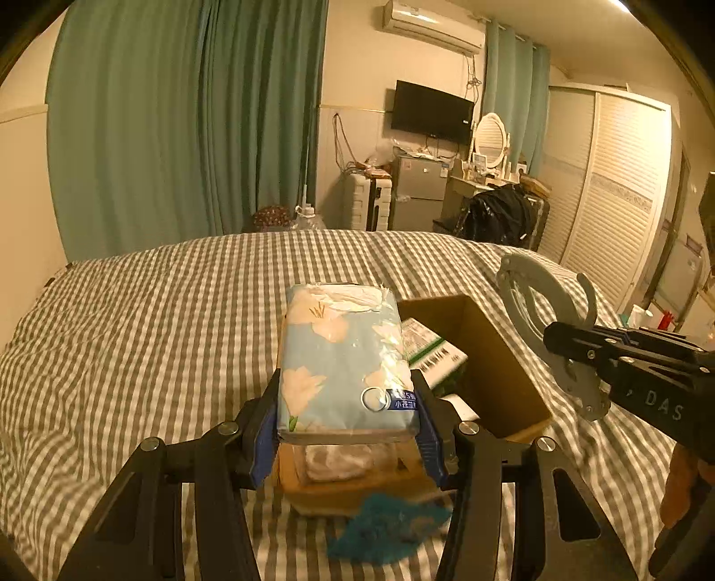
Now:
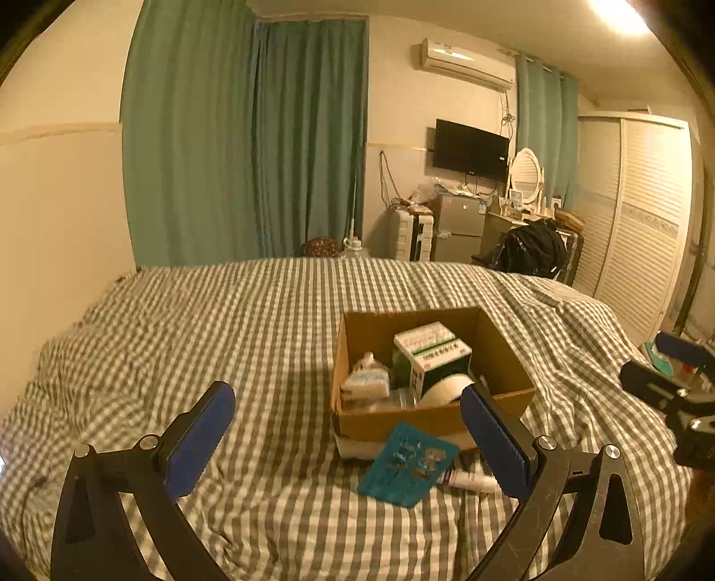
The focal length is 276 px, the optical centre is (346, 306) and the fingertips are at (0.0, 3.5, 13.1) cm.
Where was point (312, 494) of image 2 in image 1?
[272, 561]
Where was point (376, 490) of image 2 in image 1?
[351, 554]
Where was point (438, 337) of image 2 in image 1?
[419, 340]
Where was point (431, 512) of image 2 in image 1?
[420, 566]
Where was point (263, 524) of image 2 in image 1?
out of view
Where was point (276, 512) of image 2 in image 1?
out of view
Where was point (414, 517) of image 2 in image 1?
[400, 574]
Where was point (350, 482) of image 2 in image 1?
[316, 541]
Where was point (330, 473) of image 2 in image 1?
[290, 530]
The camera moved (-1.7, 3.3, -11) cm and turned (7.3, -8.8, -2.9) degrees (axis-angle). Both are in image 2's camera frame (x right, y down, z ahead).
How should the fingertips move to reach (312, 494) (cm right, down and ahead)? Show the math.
Match in image 1: (272, 561)
Lens distortion: too large to triangulate
Depth by eye ~ 24.4 cm
Right of the camera ~ -3.7 cm
Down from the camera ~ 20.2 cm
Offset = (right, down, depth) - fingertips = (-3.7, 20.2, 24.4) - (0.0, 3.5, 13.1) = (-3.7, 16.7, 11.3) cm
Would the fingertips close on that exact spot? no
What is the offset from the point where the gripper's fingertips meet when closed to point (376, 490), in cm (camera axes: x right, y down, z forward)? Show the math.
Match in image 1: (351, 554)
Lens distortion: too large to triangulate
Depth by eye ~ 23.8 cm
Right of the camera ~ 3.2 cm
Down from the camera ~ 19.0 cm
Offset = (right, down, depth) - fingertips = (3.2, 19.0, 23.8) - (0.0, 3.5, 13.1) = (3.2, 15.5, 10.7) cm
Would the fingertips close on that exact spot? no
